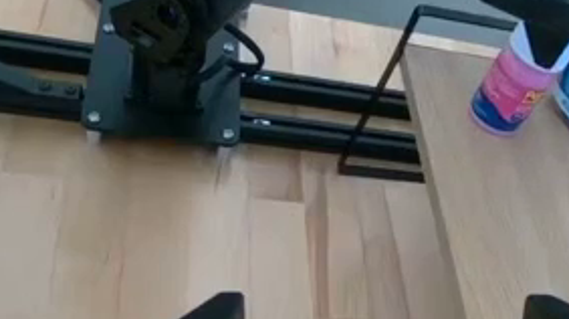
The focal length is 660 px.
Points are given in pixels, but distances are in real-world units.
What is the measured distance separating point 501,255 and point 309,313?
0.556 ft

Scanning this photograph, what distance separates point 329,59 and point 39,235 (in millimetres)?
336

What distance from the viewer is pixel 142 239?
1.626 ft

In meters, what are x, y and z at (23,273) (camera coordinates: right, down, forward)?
(-0.181, 0.080, 0.456)

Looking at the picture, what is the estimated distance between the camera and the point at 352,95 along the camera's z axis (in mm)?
621

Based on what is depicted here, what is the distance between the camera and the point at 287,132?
0.579 m

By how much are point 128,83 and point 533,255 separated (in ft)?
1.162

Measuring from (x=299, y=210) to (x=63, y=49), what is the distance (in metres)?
0.245

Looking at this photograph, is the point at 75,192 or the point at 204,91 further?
the point at 204,91

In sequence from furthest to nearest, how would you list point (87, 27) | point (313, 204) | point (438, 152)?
point (87, 27)
point (313, 204)
point (438, 152)

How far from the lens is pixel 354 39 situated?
0.704 meters

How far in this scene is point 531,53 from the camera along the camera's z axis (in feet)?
1.258

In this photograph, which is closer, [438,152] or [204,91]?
[438,152]

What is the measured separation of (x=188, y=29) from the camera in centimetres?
47.4

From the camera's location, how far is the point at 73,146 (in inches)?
21.12

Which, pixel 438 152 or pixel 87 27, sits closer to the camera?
pixel 438 152

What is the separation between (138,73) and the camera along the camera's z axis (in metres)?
0.539

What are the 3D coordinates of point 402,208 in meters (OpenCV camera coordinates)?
(0.106, 0.045, 0.577)

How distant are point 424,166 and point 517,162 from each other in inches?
2.60

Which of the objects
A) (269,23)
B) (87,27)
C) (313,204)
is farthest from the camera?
(269,23)

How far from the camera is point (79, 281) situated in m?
0.462

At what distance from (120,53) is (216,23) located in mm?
135

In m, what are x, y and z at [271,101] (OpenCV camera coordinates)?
(-0.011, -0.052, 0.612)
